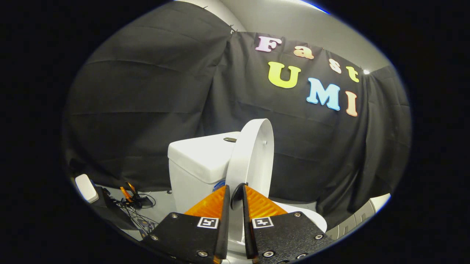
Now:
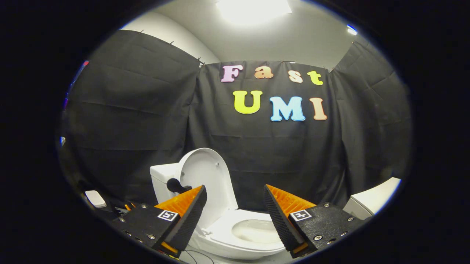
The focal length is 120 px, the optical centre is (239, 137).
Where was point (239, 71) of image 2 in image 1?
[277, 44]
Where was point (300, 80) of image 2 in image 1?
[339, 71]
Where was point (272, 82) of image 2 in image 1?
[311, 64]
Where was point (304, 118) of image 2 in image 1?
[338, 108]
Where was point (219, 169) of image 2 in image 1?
[264, 148]
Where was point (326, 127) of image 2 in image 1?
[354, 125]
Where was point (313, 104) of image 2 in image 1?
[348, 98]
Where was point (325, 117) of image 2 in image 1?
[356, 114]
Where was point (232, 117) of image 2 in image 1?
[265, 87]
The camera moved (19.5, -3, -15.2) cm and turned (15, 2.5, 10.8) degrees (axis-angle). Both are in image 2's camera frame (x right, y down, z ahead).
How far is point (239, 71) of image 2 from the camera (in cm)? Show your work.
Same point in image 1: (277, 44)
Lens distortion: too large to triangulate
Depth: about 139.9 cm
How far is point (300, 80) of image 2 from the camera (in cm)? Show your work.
Same point in image 1: (339, 71)
Lens distortion: too large to triangulate
Depth: about 122.6 cm
